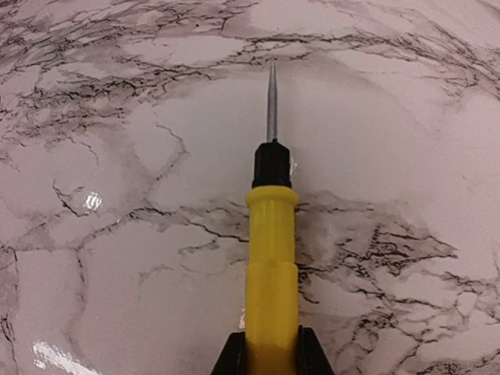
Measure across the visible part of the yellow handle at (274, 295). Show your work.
Physical span ≈ 1.6 cm
Endpoints: (246, 295), (297, 295)
Apparent span = 297 − 246 = 51 px
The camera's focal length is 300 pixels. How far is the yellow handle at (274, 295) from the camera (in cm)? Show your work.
Distance from the camera = focal length × physical span / apparent span = 300 × 1.6 / 51 = 9.4 cm
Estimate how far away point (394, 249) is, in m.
0.109
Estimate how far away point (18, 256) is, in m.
0.110
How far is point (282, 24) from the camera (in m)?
0.159
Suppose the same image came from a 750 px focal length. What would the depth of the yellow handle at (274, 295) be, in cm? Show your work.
Distance from the camera = focal length × physical span / apparent span = 750 × 1.6 / 51 = 23.5 cm
